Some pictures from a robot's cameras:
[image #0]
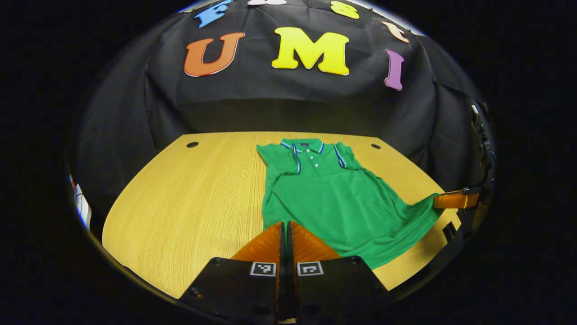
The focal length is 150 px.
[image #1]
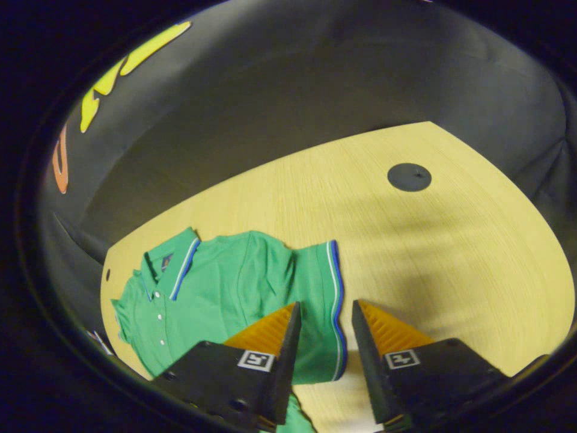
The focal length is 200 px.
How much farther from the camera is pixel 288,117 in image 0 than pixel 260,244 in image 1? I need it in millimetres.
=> 384
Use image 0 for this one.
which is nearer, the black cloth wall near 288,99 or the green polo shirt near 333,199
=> green polo shirt
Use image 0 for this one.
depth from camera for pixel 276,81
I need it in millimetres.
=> 488
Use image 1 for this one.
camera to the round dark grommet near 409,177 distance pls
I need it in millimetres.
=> 185
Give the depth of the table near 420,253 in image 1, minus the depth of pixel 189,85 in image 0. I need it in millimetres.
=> -299
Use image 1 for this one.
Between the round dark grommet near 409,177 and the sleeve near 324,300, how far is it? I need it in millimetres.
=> 175
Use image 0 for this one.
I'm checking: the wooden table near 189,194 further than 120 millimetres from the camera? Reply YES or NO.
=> YES
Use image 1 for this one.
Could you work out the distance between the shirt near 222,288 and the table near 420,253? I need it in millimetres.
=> 197
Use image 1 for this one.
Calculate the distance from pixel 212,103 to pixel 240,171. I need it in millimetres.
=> 146
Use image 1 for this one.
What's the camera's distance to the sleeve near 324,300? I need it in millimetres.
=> 144
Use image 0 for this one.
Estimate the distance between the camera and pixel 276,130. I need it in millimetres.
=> 631
